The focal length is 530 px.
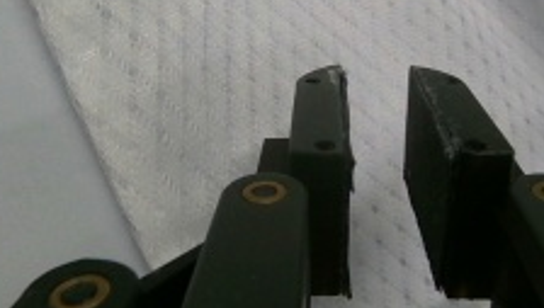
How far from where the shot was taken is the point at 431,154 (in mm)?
83

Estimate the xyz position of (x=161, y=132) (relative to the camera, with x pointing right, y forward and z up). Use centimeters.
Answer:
(-2.4, 11.9, 0.5)

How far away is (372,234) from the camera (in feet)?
0.409

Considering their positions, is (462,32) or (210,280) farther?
(462,32)

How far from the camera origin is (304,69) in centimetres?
13.2

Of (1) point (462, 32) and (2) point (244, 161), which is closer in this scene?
(2) point (244, 161)

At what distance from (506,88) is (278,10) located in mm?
70

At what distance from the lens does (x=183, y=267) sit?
7.2 centimetres

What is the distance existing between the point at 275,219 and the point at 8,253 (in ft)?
0.206

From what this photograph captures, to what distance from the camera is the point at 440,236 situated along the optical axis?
0.080 metres

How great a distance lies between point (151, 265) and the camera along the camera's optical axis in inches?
4.39

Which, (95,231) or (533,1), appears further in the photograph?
(533,1)

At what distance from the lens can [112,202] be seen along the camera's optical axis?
4.46 inches

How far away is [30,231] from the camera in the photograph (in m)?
0.108

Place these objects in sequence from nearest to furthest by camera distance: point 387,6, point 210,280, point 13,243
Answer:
point 210,280, point 13,243, point 387,6

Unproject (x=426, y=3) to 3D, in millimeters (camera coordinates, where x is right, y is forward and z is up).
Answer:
(44, 145, 43)

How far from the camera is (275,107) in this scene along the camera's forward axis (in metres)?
0.127

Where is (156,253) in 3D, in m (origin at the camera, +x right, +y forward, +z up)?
(-0.023, 0.112, -0.020)

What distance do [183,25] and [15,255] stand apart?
0.060 m

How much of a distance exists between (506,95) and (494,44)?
0.63 inches

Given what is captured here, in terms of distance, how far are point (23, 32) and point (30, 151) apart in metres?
0.026

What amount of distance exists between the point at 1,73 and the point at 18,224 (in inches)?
1.24

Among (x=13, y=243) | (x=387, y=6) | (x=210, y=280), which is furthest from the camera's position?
(x=387, y=6)
